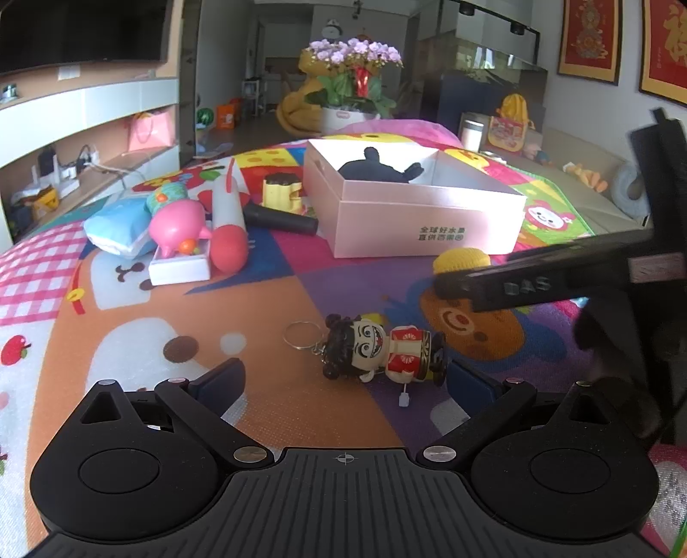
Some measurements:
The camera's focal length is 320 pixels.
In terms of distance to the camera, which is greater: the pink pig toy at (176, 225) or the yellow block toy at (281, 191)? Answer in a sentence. Between the pink pig toy at (176, 225) and the yellow block toy at (281, 191), the object deeper in the scene is the yellow block toy.
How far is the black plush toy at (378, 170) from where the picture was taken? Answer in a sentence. The black plush toy at (378, 170) lies at roughly 28.9 cm from the camera.
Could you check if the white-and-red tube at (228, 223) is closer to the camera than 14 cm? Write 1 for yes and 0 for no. 0
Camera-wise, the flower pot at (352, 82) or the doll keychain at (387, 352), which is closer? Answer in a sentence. Looking at the flower pot at (352, 82) and the doll keychain at (387, 352), the camera sits closer to the doll keychain.
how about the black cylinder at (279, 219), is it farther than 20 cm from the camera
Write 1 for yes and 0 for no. 1
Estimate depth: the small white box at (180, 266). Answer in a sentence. The range from the camera to the small white box at (180, 266) is 21.7 cm.
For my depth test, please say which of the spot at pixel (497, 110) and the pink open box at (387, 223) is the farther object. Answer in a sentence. Comparing the spot at pixel (497, 110) with the pink open box at (387, 223), the object at greater depth is the spot at pixel (497, 110).
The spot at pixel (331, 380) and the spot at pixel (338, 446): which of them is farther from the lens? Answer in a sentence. Comparing the spot at pixel (338, 446) and the spot at pixel (331, 380), the more distant object is the spot at pixel (331, 380).
